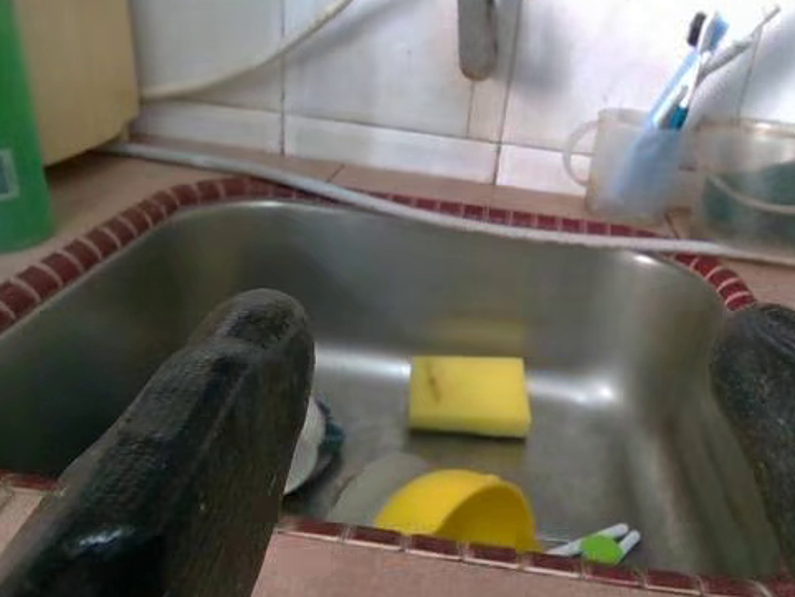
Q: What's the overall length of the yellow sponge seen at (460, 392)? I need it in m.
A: 0.090m
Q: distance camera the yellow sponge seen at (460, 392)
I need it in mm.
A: 517mm
